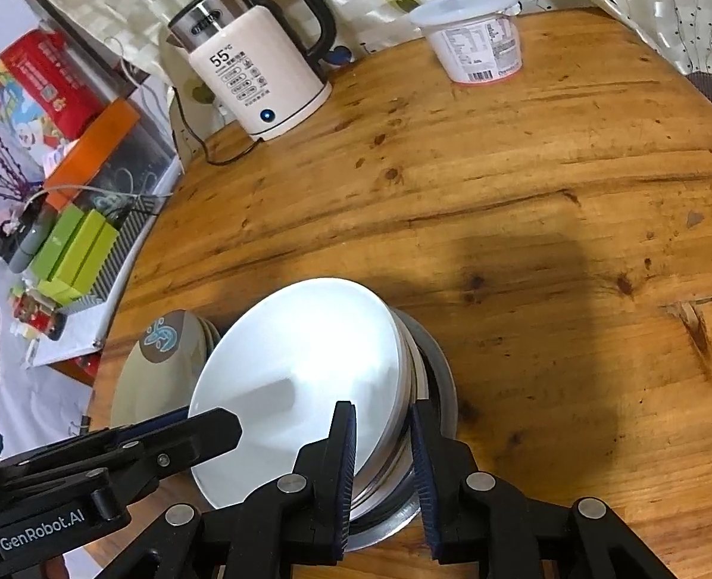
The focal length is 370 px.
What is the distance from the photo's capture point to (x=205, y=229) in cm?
43.2

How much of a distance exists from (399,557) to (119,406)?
0.289m

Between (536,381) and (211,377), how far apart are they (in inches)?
6.58

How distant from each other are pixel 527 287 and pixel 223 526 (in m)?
0.190

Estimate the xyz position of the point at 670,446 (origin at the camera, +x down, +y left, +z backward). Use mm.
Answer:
(70, -146, -111)

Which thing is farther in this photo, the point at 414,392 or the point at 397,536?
the point at 397,536

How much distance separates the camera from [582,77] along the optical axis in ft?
0.875

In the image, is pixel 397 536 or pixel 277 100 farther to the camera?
pixel 277 100

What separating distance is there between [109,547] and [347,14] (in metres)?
0.751

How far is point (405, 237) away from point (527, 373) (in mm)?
131

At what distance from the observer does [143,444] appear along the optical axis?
0.113 m

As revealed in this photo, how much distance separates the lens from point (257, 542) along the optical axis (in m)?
0.056

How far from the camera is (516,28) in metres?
0.275

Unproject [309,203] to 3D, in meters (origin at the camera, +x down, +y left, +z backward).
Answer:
(-0.083, 0.045, -0.343)

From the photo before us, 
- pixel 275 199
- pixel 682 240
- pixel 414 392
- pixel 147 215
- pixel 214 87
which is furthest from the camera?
pixel 147 215

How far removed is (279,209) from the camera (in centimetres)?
36.4

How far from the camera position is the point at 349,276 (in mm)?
266

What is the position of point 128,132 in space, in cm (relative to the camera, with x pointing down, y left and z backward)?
(-34.9, 49.6, -63.3)

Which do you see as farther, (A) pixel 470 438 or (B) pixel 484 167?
(B) pixel 484 167

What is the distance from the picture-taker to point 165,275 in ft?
1.416

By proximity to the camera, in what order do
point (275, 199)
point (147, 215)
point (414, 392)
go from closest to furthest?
point (414, 392) → point (275, 199) → point (147, 215)

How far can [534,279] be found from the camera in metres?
0.194

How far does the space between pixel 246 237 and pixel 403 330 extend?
273 millimetres
